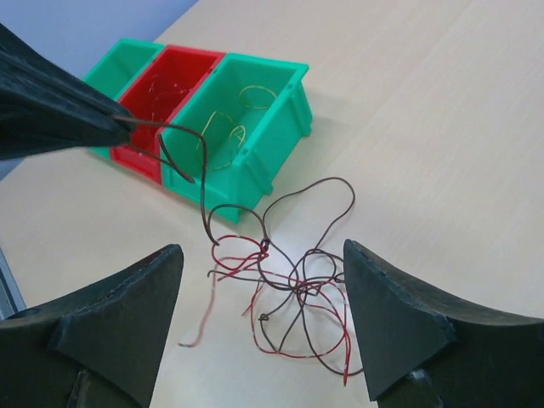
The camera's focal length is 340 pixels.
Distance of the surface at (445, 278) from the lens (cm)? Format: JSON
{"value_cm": 28.2}
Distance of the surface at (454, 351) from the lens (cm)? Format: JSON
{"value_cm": 5.8}
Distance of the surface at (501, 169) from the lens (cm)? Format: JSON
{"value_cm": 31.2}
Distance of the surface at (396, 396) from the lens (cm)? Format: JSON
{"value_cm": 8.7}
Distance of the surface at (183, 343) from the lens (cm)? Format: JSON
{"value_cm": 32.8}
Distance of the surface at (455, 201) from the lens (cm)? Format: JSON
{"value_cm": 31.2}
